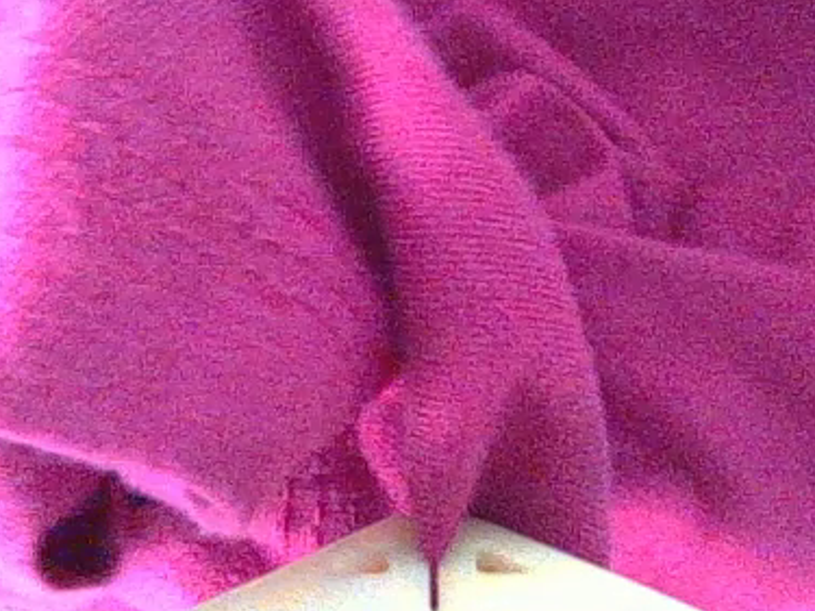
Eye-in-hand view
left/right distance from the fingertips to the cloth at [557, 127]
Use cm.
2.7 centimeters right
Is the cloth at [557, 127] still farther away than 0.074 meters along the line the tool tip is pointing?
Yes
